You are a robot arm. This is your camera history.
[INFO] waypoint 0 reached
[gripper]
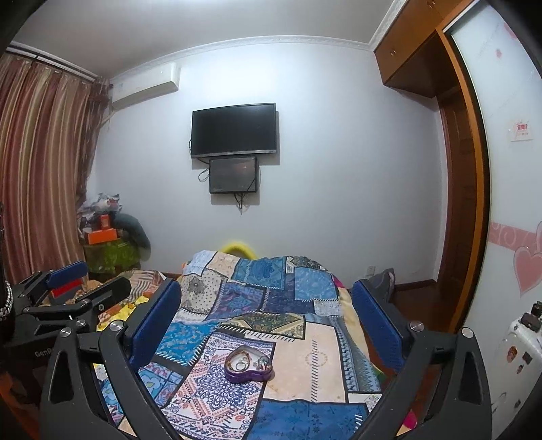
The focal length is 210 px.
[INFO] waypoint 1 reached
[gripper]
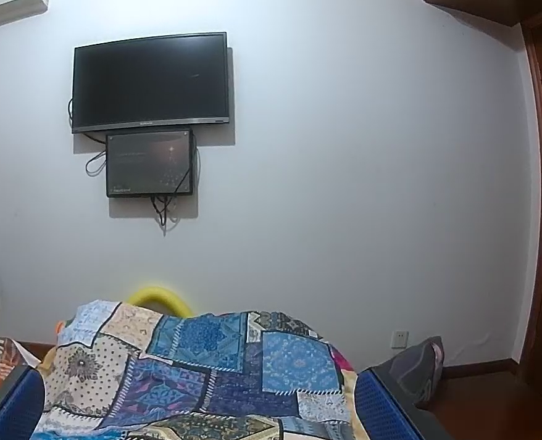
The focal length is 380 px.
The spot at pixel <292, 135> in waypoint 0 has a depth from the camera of 5.3 feet.
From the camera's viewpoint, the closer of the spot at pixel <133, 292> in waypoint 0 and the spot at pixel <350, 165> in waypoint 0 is the spot at pixel <133, 292> in waypoint 0.
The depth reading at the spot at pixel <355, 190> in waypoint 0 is 5.3 feet.
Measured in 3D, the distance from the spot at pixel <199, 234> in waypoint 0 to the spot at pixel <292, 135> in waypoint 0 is 3.8 feet.
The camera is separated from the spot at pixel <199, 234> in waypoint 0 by 5.9 feet.
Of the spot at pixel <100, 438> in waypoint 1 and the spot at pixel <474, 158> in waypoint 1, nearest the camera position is the spot at pixel <100, 438> in waypoint 1.
